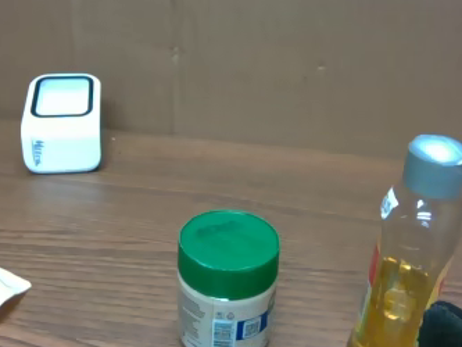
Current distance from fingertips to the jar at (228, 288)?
17.9cm
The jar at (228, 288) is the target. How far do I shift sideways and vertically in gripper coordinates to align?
right by 1.3cm, down by 11.0cm
